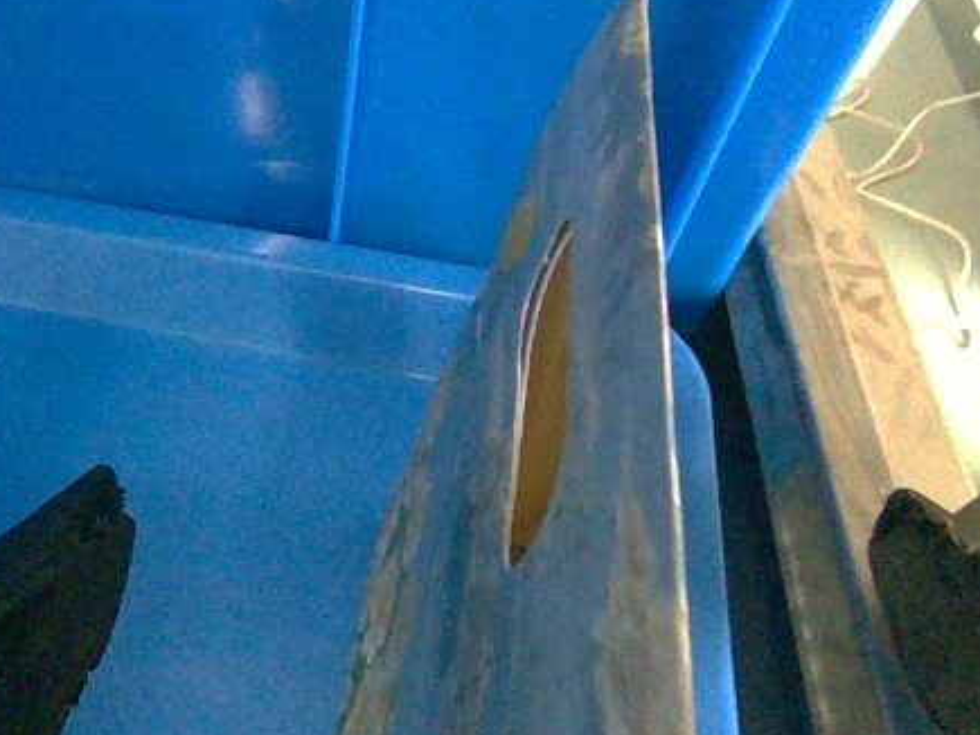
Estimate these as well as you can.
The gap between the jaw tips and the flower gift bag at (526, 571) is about 1 cm.
